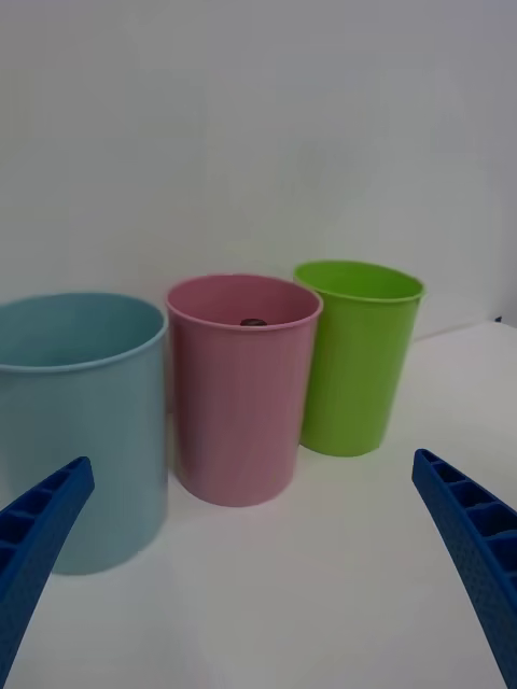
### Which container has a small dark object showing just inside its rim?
The pink one.

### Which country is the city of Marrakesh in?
Marrakesh is in Morocco.

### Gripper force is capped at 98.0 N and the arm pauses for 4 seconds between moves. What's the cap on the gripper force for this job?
The gripper force is capped at 98.0 N.

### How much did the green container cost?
Can't tell from the photo.

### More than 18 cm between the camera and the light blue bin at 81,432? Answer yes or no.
Yes.

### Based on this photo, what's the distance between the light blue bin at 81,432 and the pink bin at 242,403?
15 cm.

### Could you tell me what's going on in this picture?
Three open containers stand in a row on a white surface against a pale wall, with two blue gripper fingers reaching in from the sides.

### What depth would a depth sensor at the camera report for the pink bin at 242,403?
41 cm.

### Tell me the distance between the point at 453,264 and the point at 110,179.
68 cm.

